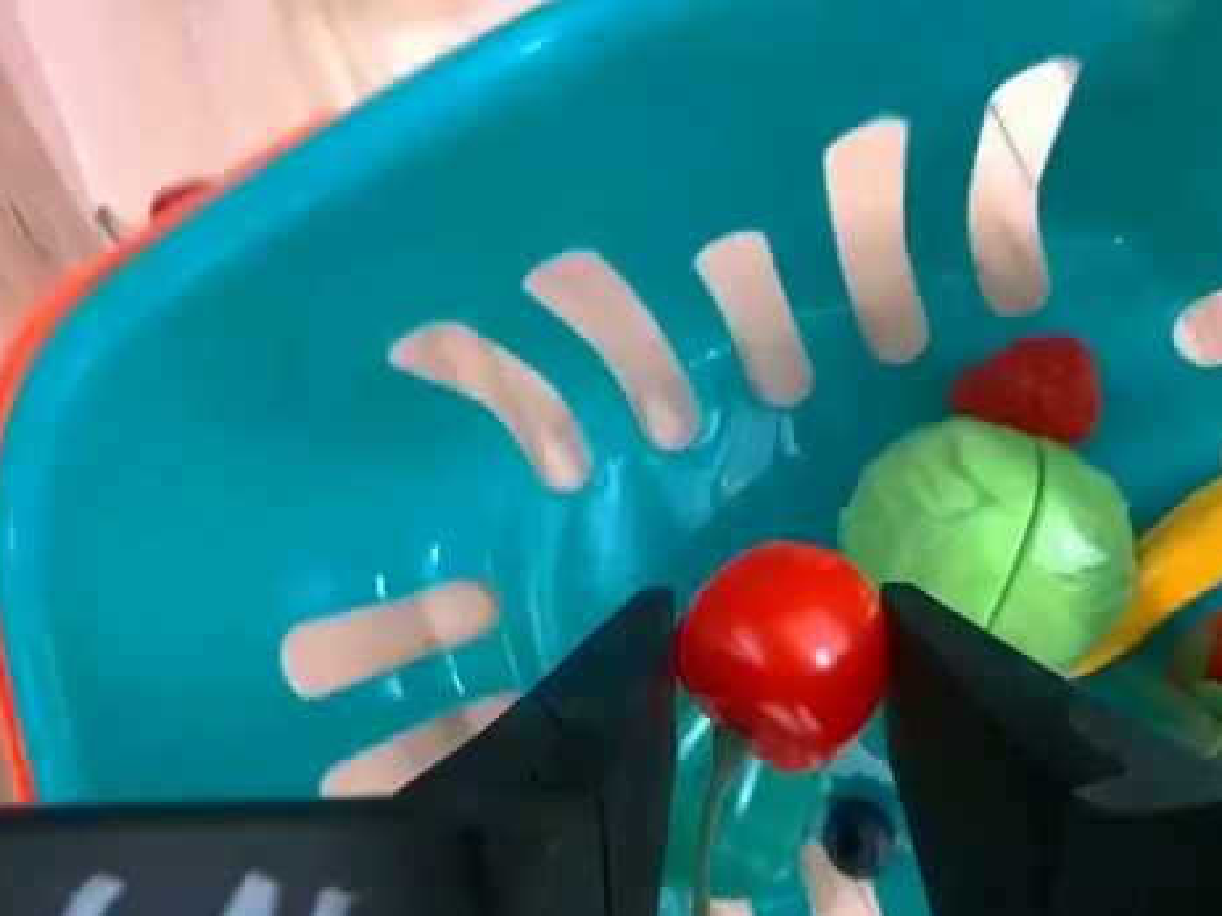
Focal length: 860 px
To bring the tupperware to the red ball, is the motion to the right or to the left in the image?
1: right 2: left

1

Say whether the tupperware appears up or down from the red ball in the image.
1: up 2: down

1

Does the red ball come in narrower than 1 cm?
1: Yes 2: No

2

